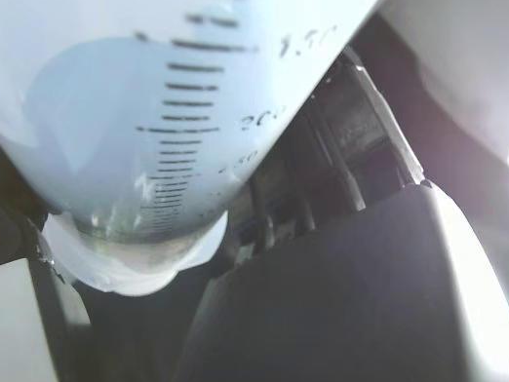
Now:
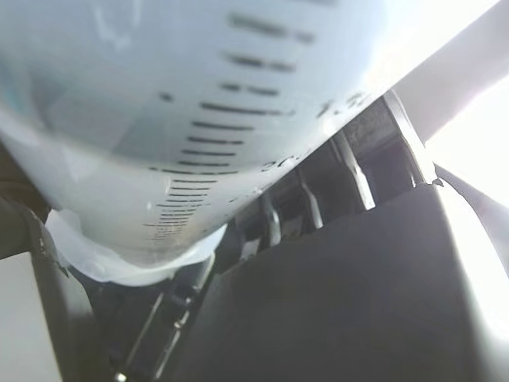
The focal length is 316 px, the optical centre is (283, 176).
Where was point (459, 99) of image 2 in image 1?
out of view
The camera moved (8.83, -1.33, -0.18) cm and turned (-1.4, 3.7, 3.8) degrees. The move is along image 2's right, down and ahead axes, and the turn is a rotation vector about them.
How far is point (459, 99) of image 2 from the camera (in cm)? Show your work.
In image 1: out of view, so can't triangulate
Depth by eye ≈ 48.8 cm
